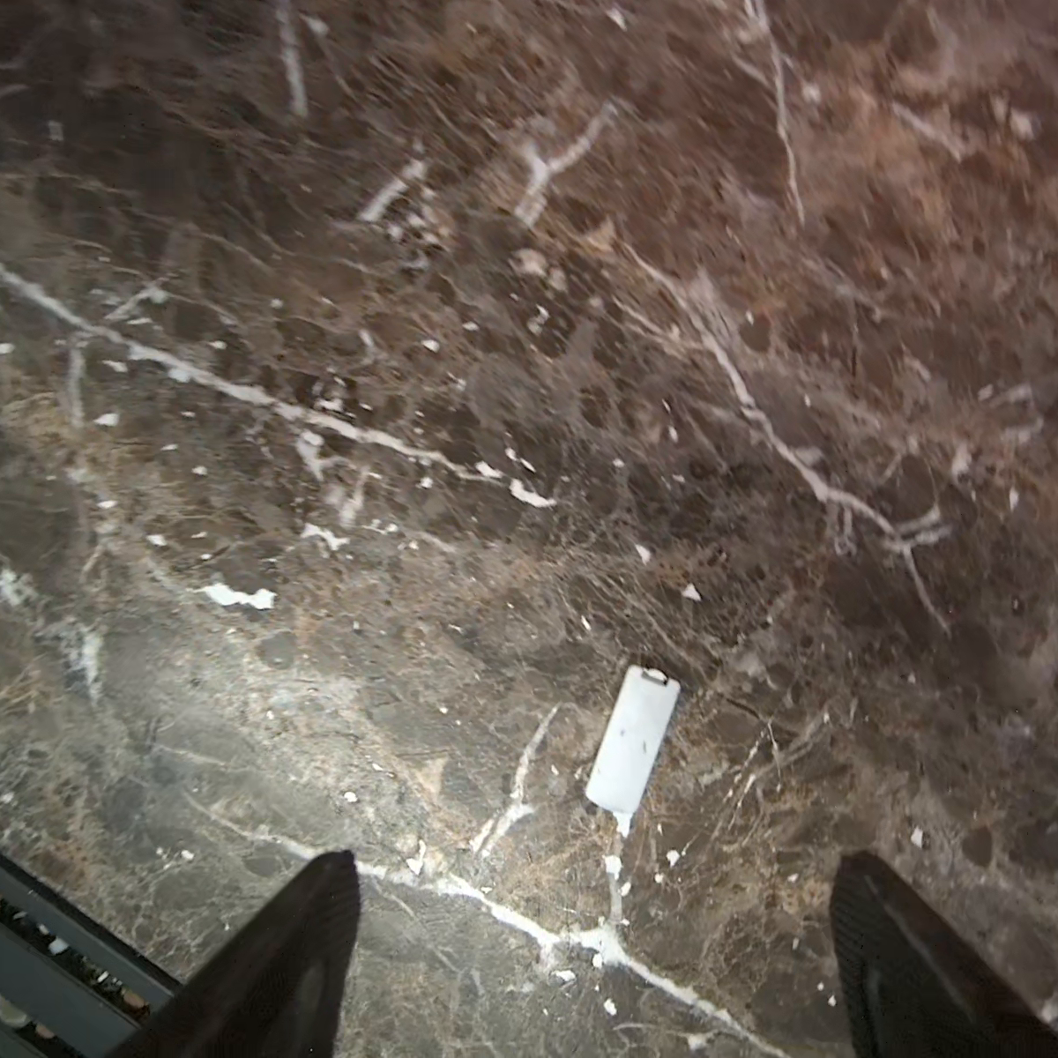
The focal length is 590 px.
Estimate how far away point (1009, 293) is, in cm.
29.4
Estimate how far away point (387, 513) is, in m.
0.270
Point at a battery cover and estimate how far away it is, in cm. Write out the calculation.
Position in the image: (634, 750)
Edges: (607, 809), (657, 671)
Apparent span = √((657 − 607)² + (809 − 671)²) = 147 px
Real span ≈ 6.2 cm
Depth = focal length × real span / apparent span = 590 × 6.2 / 147 = 24.9 cm
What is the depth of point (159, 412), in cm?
26.6
